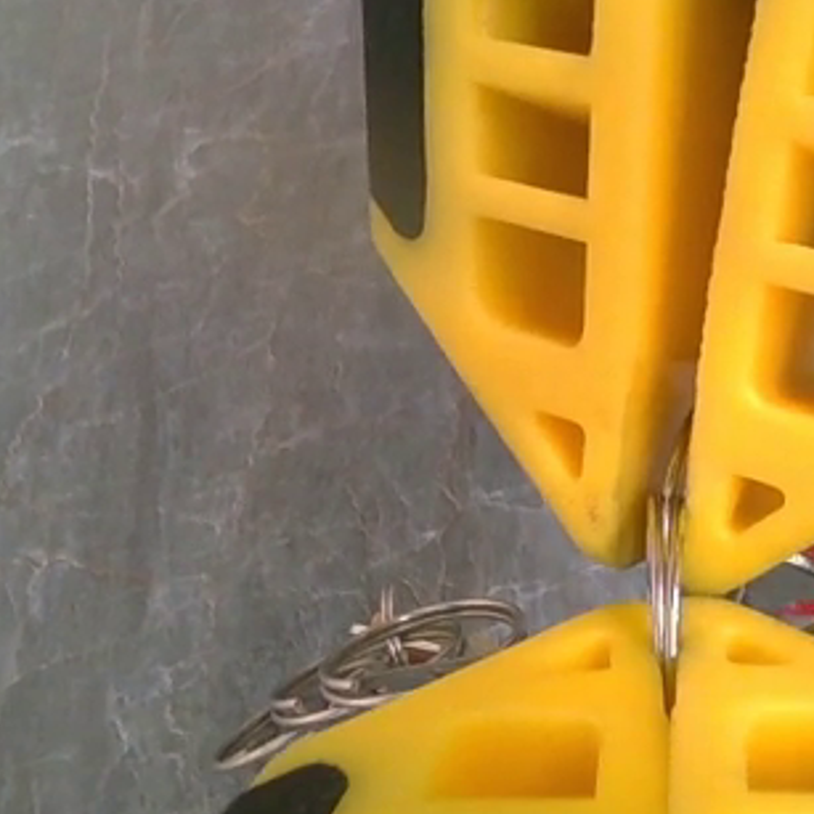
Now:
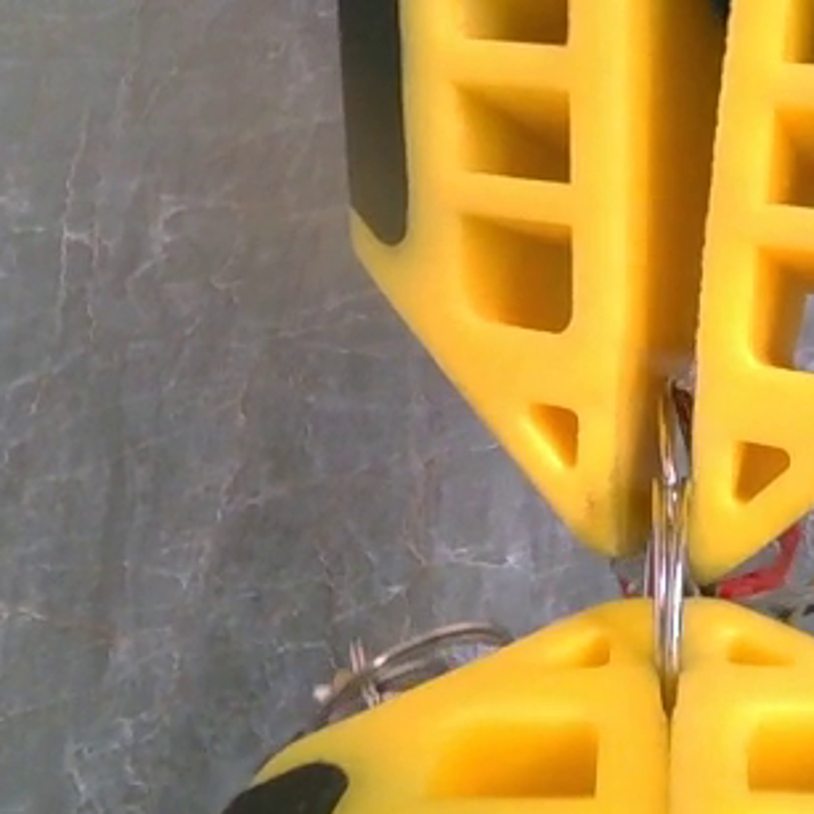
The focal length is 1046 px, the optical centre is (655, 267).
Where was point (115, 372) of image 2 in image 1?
[144, 314]
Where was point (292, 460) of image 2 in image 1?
[323, 401]
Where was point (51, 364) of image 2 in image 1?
[81, 307]
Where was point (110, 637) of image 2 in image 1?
[146, 585]
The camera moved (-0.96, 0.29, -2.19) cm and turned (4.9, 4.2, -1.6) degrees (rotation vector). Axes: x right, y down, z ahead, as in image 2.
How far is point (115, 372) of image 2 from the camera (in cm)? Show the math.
Same point in image 1: (144, 314)
Lens distortion: small
Without the rotation = (144, 314) rotated by (-4.9, -4.2, 1.6) degrees = (39, 392)
Shift in x = 39 - 115 = -76 px
Pixels from centre = 39 - 655 = -616 px
Depth = (focal length × move right - pixels from centre × move ahead) / shift = (1046 × (-0.96) - (-616) × (-2.19)) / (-76) = (-1004.16 - 1349.04) / (-76) = -2353.2 / (-76) = 31.0 cm
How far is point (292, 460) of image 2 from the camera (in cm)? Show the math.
Same point in image 1: (323, 401)
Lens distortion: small
Without the rotation = (323, 401) rotated by (-4.9, -4.2, 1.6) degrees = (226, 487)
Shift in x = 226 - 292 = -66 px
Pixels from centre = 226 - 655 = -429 px
Depth = (focal length × move right - pixels from centre × move ahead) / shift = (1046 × (-0.96) - (-429) × (-2.19)) / (-66) = (-1004.16 - 939.51) / (-66) = -1943.67 / (-66) = 29.4 cm
